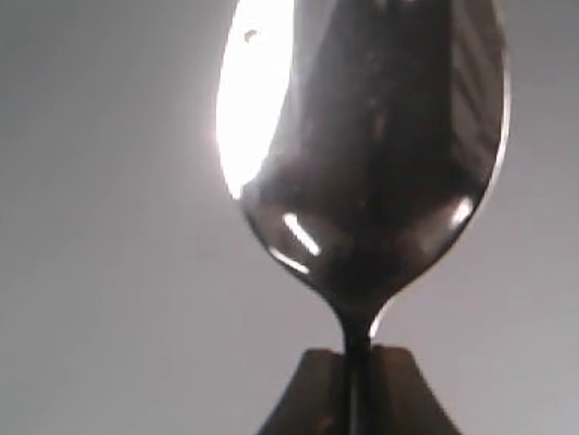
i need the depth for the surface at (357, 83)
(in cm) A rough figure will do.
The camera is 10cm from the surface at (357, 83).
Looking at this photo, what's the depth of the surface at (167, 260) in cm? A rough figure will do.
68cm, roughly.
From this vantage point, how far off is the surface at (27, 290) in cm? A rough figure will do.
68cm.
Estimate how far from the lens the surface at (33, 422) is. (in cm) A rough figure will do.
Close to 68cm.
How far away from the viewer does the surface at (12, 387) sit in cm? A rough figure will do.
Maybe 68cm.
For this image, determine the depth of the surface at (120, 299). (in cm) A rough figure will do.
Maybe 68cm.
